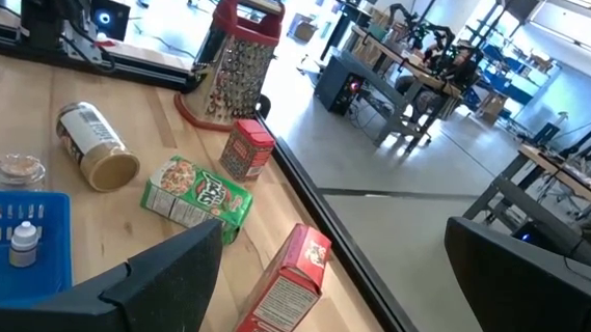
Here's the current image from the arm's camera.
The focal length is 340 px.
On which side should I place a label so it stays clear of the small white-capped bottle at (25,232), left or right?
right
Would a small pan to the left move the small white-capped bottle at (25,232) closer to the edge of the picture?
no
